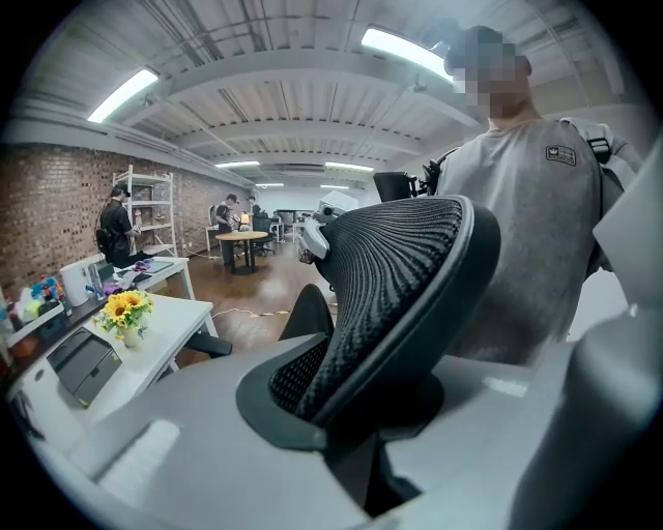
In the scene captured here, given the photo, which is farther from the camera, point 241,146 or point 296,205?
point 296,205

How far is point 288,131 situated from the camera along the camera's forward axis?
7.776 ft

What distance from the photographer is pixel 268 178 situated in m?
4.186

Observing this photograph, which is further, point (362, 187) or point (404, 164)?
point (362, 187)

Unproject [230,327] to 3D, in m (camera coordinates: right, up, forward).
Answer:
(-1.070, -0.698, 1.391)

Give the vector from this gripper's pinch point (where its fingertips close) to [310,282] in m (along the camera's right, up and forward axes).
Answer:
(-0.394, -0.305, 2.503)

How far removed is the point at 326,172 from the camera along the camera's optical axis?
4219 millimetres

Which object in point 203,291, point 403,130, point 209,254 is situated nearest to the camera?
point 203,291

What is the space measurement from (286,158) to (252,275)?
3.401 metres

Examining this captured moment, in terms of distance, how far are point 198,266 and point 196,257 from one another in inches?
36.59

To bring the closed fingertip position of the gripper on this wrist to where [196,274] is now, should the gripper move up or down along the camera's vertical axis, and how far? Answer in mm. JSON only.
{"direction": "down", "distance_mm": 218}

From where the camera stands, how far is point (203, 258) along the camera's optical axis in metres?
3.405

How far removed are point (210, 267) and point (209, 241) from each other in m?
1.924

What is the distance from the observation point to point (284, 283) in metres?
2.519

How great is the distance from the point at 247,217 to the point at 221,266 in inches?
48.38

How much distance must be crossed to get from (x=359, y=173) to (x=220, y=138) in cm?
367.6

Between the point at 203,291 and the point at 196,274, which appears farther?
the point at 196,274

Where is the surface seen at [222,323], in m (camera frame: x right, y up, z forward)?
(-1.197, -0.678, 1.419)

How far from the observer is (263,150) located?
366.7 cm

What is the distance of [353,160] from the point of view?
4.105 metres

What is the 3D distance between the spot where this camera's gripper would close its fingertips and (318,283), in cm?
252.3

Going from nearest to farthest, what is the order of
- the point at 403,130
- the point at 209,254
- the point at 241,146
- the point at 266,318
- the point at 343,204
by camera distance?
the point at 343,204 < the point at 266,318 < the point at 403,130 < the point at 241,146 < the point at 209,254

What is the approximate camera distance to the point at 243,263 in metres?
3.194

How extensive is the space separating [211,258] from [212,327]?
3867 mm

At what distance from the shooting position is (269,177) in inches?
164.54

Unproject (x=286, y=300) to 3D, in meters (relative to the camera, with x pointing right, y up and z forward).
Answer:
(-0.623, -0.533, 2.009)

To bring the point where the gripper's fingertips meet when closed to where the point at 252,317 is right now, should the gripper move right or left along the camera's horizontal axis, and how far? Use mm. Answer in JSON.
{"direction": "left", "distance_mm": 925}
